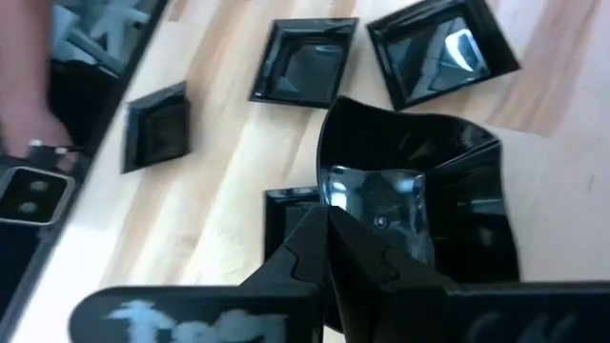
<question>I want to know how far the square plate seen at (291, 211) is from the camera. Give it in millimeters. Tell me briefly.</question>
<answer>The estimated depth of the square plate seen at (291, 211) from the camera is 189 millimeters.</answer>
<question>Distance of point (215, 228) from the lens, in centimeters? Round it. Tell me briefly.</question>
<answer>Relative to the camera, point (215, 228) sits at a depth of 21 centimeters.</answer>
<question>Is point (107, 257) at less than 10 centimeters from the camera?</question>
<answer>no</answer>
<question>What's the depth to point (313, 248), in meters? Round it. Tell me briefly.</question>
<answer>From the viewpoint of this photo, point (313, 248) is 0.07 meters away.</answer>
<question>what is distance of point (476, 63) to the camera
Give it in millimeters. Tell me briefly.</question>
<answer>Point (476, 63) appears at a camera distance of 162 millimeters.</answer>
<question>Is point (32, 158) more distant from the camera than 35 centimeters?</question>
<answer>no</answer>
